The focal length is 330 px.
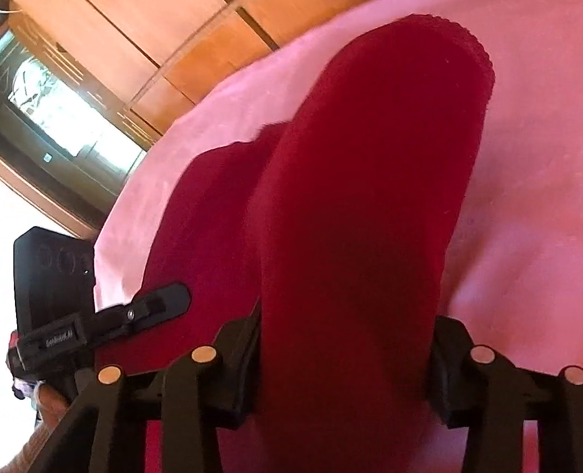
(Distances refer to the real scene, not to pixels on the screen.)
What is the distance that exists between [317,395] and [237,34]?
2.106 ft

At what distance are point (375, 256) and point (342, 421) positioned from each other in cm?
4.9

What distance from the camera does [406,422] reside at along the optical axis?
83 millimetres

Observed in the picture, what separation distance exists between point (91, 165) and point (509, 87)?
3.472 m

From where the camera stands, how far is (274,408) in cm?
8.3

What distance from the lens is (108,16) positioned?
60.0cm

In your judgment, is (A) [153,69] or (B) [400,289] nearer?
(B) [400,289]

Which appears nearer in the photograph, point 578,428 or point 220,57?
point 578,428

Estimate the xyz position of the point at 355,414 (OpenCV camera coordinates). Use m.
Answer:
(0.016, 0.050, 0.080)

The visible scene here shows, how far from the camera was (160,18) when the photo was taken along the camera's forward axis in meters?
0.563

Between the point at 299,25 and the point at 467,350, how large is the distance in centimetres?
55.1

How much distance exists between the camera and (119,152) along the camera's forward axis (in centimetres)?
294.0

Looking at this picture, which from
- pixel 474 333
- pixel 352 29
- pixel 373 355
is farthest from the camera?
pixel 352 29

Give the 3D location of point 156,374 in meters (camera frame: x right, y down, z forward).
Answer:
(-0.040, 0.040, 0.083)

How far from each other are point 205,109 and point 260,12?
23.5 cm

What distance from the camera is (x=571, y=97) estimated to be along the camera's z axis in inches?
5.17

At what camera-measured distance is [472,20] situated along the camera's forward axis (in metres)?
0.220

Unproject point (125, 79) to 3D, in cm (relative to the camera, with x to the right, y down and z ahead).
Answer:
(-54.7, -47.3, 85.8)

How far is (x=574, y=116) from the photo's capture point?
0.128 m

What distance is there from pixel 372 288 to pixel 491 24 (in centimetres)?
27.2

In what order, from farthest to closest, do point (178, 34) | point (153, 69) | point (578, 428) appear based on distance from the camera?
point (153, 69) > point (178, 34) > point (578, 428)

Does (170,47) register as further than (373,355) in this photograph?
Yes

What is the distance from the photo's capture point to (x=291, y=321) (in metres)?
0.090
